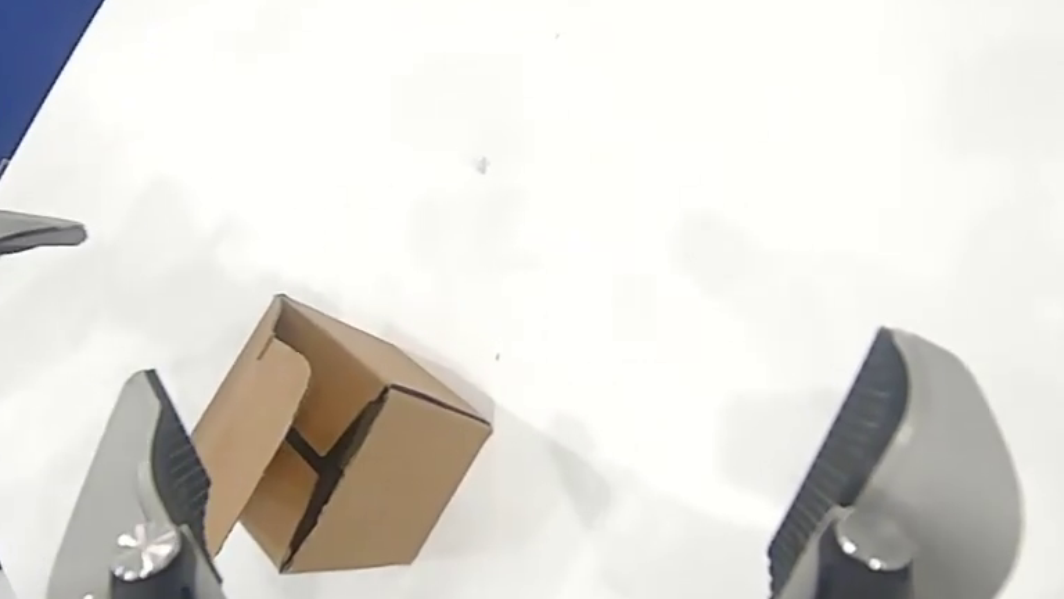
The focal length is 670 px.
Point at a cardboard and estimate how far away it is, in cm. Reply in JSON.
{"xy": [330, 441], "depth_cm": 25.8}
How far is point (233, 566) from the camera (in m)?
0.364
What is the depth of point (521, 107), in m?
0.353
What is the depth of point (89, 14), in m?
0.866
